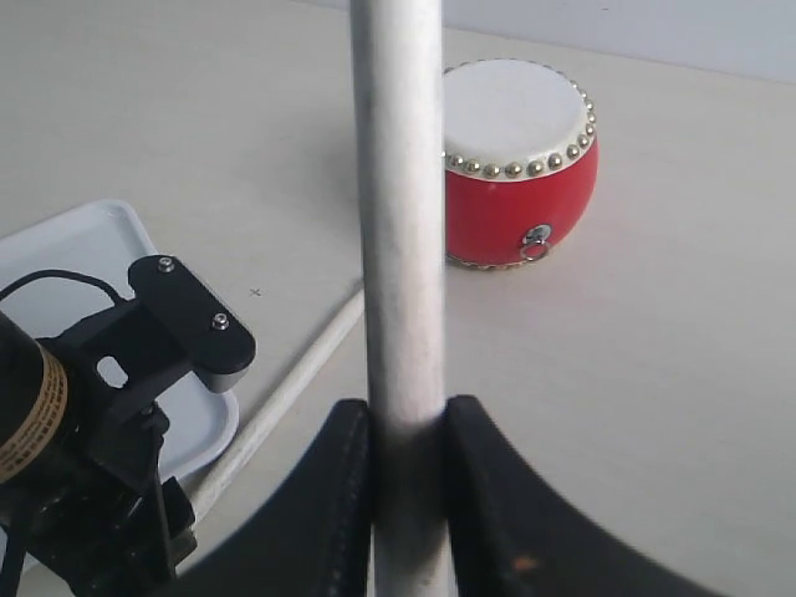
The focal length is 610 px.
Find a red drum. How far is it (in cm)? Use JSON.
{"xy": [520, 137], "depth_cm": 38.3}
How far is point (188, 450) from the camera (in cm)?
37.8
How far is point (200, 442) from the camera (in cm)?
38.1
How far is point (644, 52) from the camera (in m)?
0.598
